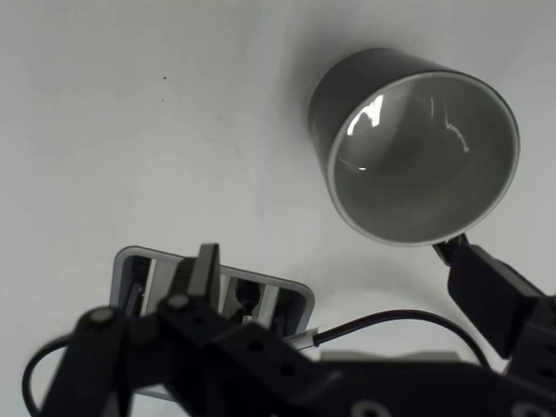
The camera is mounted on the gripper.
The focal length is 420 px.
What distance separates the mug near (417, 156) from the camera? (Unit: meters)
0.261 meters
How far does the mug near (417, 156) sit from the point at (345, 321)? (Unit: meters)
0.151 meters
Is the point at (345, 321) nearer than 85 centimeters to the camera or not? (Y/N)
Y
